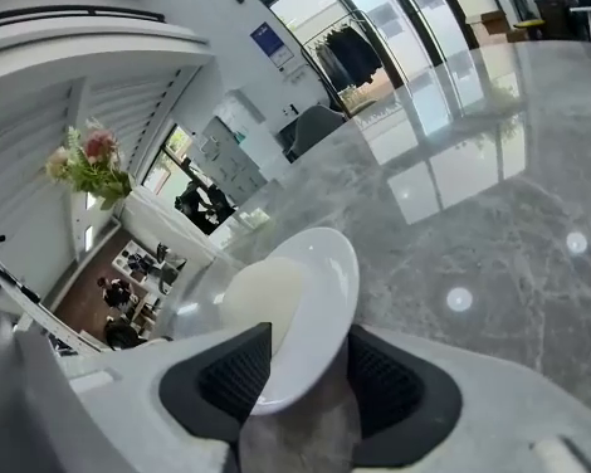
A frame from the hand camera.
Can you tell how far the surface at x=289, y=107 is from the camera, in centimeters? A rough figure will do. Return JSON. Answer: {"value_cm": 258}
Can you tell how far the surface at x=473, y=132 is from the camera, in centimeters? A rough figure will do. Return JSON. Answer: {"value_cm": 13}
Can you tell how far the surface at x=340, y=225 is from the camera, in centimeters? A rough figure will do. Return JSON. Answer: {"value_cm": 19}
